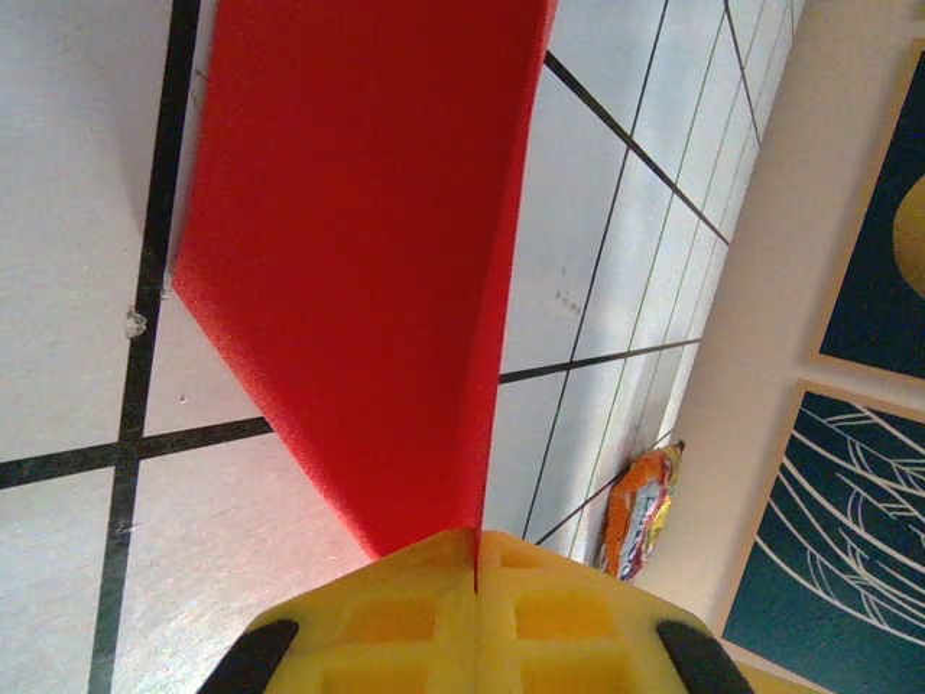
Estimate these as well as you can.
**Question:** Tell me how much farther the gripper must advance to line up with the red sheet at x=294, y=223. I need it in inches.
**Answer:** 1.2 in.

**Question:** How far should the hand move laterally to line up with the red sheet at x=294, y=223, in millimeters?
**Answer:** Left 30 mm.

